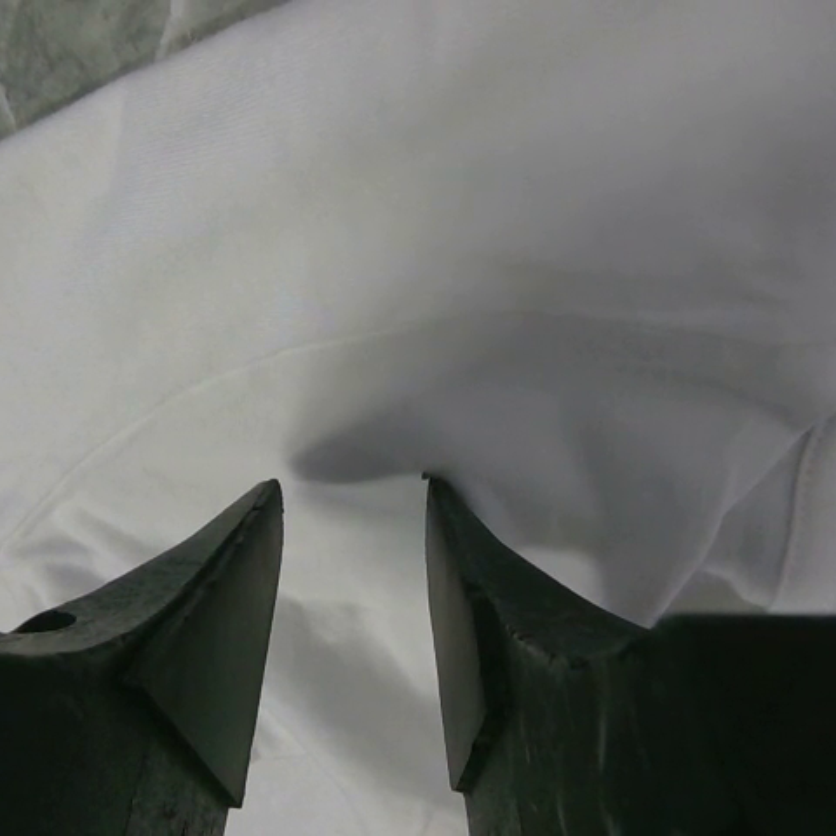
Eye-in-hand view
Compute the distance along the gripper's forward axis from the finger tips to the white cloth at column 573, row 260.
approximately 1.3 cm
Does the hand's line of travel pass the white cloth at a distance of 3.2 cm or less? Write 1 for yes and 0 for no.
0
